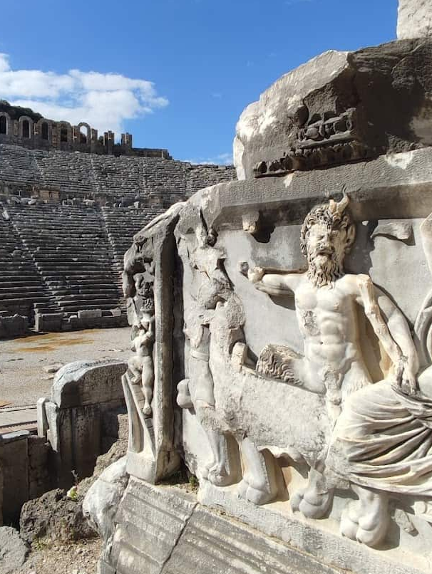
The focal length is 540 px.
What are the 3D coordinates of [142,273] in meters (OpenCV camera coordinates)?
(-0.44, -0.09, 3.22)

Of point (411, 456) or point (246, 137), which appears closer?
point (411, 456)

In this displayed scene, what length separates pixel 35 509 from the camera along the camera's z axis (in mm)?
4302

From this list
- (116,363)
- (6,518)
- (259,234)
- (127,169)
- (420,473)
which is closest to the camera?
(420,473)

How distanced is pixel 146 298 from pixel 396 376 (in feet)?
5.24

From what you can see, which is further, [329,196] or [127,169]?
[127,169]

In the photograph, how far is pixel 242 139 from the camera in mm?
2688

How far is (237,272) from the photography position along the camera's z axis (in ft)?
8.71

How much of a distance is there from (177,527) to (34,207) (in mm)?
25857

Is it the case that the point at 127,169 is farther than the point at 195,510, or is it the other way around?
the point at 127,169

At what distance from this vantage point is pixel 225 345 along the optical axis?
2.70 m

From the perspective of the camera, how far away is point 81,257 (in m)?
23.1

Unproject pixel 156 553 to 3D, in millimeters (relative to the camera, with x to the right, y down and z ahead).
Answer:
(-304, 1359, 2816)

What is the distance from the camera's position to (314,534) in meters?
2.34

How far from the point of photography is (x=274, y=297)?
2485mm

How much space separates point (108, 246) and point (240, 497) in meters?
22.8

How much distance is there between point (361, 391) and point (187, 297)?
4.04 feet

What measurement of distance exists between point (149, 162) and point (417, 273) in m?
43.0

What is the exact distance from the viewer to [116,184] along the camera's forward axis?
36.2 m

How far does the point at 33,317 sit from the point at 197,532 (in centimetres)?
1670

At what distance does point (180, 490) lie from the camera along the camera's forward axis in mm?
3053

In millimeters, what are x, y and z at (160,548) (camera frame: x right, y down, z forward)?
(-288, 1338, 2830)

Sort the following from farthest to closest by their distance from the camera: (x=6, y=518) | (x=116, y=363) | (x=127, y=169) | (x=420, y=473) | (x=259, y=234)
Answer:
(x=127, y=169), (x=116, y=363), (x=6, y=518), (x=259, y=234), (x=420, y=473)
